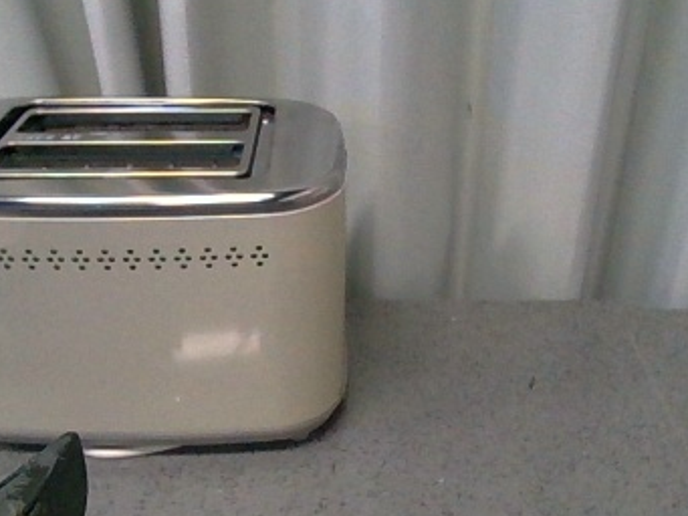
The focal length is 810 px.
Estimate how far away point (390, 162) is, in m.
0.61
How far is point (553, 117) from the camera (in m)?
0.59
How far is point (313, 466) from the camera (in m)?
0.50
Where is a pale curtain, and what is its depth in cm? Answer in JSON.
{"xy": [596, 27], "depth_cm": 54.7}
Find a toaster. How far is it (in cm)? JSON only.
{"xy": [142, 285], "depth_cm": 42.7}
